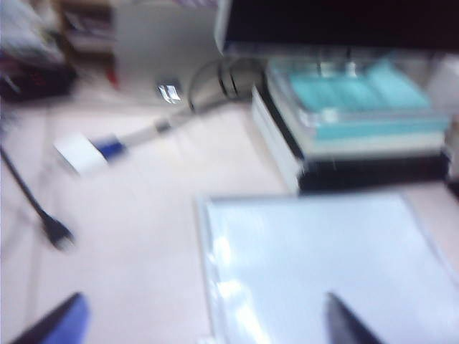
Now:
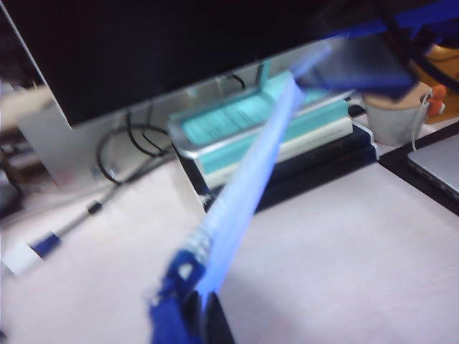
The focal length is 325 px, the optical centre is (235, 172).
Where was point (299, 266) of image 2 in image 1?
[382, 261]
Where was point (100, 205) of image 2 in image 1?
[170, 127]
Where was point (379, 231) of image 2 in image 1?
[449, 250]
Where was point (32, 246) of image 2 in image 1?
[97, 146]
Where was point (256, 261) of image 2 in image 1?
[341, 243]
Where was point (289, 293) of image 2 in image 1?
[374, 284]
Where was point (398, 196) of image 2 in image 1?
out of view
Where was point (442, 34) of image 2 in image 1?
moved
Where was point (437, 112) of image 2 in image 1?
out of view
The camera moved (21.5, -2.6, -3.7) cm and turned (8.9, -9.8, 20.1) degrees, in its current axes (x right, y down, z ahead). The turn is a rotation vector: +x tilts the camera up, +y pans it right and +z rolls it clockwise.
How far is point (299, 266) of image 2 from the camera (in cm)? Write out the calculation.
Same point in image 1: (382, 261)
Lens distortion: small
With the camera's turn undone = (382, 261) rotated by (-8.9, 9.8, -20.1) degrees = (499, 253)
Disparity in x = 499 - 299 = 200 px
Pixels from centre = 499 - 235 = 264 px
Depth = (focal length × move right - pixels from centre × move ahead) / disparity = (325 × 21.5 - 264 × (-3.7)) / 200 = (6987.5 - (-976.8)) / 200 = 7964.3 / 200 = 39.8 cm
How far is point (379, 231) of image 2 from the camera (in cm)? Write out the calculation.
Same point in image 1: (449, 250)
Lens distortion: small
With the camera's turn undone = (449, 250) rotated by (-8.9, 9.8, -20.1) degrees = (576, 215)
Disparity in x = 576 - 379 = 197 px
Pixels from centre = 576 - 235 = 341 px
Depth = (focal length × move right - pixels from centre × move ahead) / disparity = (325 × 21.5 - 341 × (-3.7)) / 197 = (6987.5 - (-1261.7)) / 197 = 8249.2 / 197 = 41.9 cm
